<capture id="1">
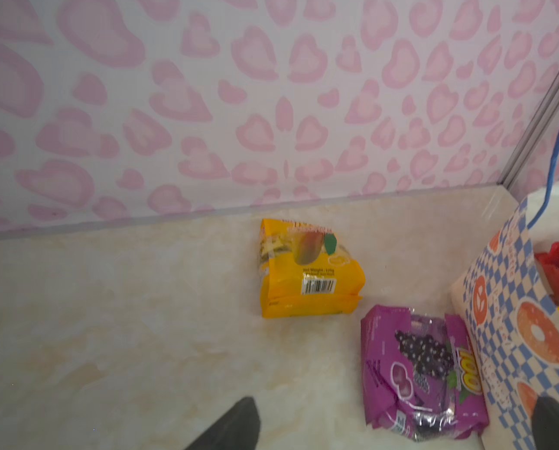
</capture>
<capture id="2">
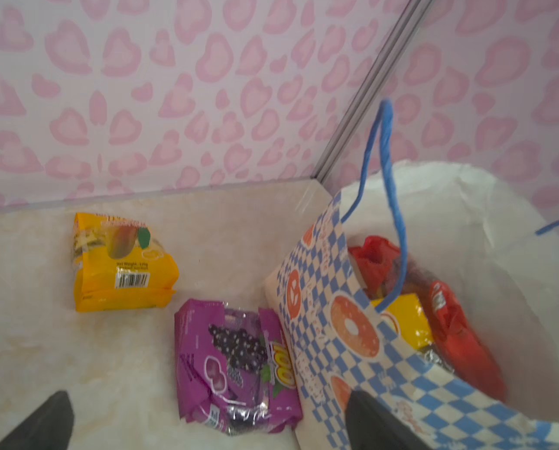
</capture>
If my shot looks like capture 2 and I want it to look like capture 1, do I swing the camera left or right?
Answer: left
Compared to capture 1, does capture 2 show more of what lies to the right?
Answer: yes
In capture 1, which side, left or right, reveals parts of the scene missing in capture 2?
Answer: left
